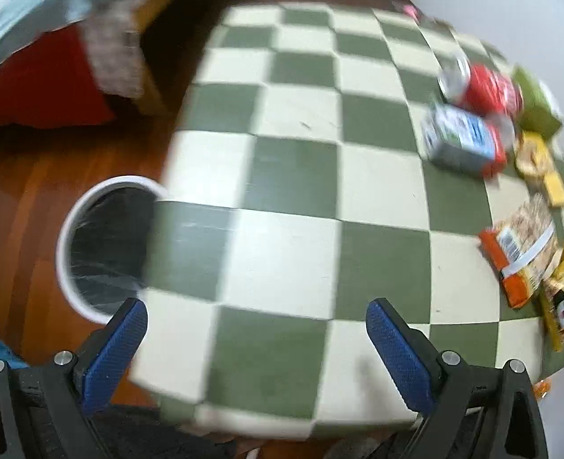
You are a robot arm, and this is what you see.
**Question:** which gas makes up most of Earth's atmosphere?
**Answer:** Nitrogen

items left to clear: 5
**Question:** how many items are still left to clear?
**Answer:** 5 items

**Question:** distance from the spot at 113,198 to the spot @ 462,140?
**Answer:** 20.7 inches

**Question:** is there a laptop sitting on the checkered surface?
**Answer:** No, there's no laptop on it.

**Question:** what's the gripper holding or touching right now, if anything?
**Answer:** It doesn't appear to be holding or touching anything; the blue-padded fingers are open.

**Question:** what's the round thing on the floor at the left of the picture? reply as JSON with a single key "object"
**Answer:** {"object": "bin with a white rim and dark inside"}

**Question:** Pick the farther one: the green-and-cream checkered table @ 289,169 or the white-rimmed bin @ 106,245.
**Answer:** the white-rimmed bin

